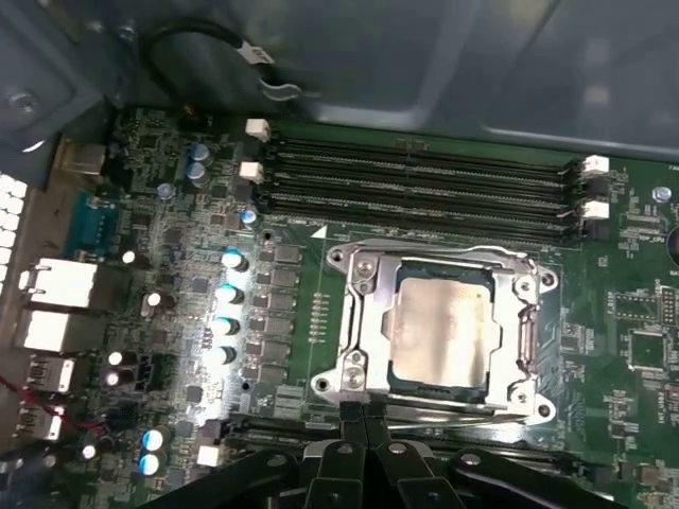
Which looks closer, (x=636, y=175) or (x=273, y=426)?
(x=273, y=426)

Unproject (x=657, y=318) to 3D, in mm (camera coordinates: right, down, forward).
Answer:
(141, 26, 184)

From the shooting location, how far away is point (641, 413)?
177 millimetres

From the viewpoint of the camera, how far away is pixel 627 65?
0.461 feet

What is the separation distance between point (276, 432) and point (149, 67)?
150 millimetres

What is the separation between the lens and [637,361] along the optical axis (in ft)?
0.592

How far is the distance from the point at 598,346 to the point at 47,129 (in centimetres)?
23.2

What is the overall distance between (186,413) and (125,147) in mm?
124

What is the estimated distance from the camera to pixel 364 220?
0.622 ft

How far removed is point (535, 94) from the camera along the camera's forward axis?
0.533ft

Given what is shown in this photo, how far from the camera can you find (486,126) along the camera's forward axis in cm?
18.9

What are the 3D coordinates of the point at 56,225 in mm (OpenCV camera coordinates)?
(-114, -14, 169)

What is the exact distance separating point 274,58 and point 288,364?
12.4 centimetres

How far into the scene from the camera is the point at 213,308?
0.183 metres

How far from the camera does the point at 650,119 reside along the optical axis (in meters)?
0.170

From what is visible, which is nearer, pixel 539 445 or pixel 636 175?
pixel 539 445

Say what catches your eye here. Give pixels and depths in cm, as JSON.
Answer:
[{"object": "silver cpu cover", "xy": [366, 319], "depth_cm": 17.8}]
